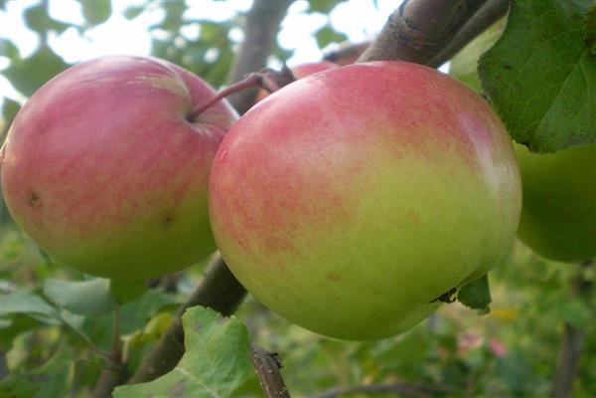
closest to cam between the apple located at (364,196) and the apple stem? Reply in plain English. Between the apple stem and the apple located at (364,196), the nearer to the camera turns out to be the apple.
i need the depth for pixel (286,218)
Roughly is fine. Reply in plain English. The scene depth at pixel (286,218) is 0.25 m.
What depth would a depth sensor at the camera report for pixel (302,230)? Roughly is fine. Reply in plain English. Measured from the camera, pixel (302,230) is 0.25 m away.
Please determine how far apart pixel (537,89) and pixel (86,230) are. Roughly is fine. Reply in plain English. The Euclidean distance from pixel (537,89) to pixel (86,230) measures 0.12 m.
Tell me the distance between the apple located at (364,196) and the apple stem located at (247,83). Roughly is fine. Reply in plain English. A string stretched from the apple located at (364,196) to the apple stem located at (247,83) would measure 0.07 m.
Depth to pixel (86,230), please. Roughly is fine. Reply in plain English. The estimated depth of pixel (86,230) from the camera is 0.29 m.
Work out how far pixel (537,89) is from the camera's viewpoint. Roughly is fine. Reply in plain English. Pixel (537,89) is at a depth of 0.27 m.
